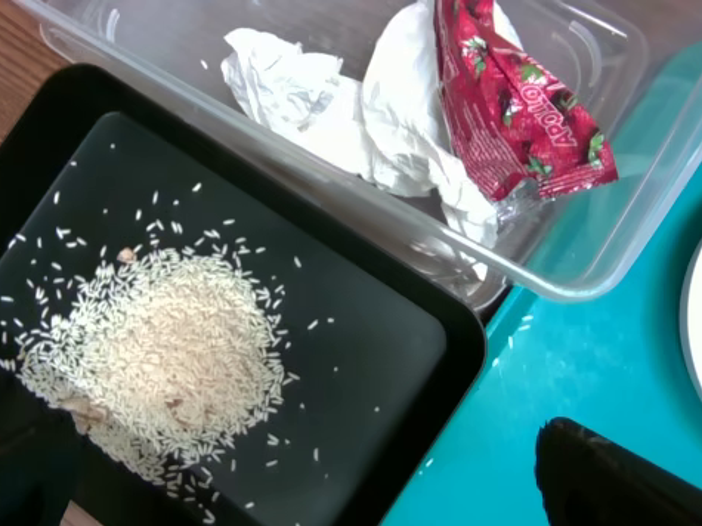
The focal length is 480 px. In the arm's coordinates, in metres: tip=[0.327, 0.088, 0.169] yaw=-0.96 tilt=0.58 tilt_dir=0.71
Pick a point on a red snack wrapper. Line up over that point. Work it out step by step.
Red snack wrapper: at (526, 135)
Going straight down, the gripper lands at: (329, 366)
Error right in the image: about 0.088 m
Error up in the image: about 0.106 m
Image right, in the arm's axes = (cos(yaw), sin(yaw)) = (cos(-0.96), sin(-0.96)) = (0.574, -0.819)
Image up, in the arm's axes = (-sin(yaw), cos(yaw)) = (0.819, 0.574)
Move = error right * image right + error up * image up = 0.088 * (0.574, -0.819) + 0.106 * (0.819, 0.574) = (0.137, -0.011) m
Goal = tip + move = (0.327, 0.088) + (0.137, -0.011) = (0.464, 0.077) m
Length of the move = sqrt(0.137^2 + (-0.011)^2) = 0.137 m
Lined up before moving (within 0.02 m)? 0.137 >= 0.02, so no
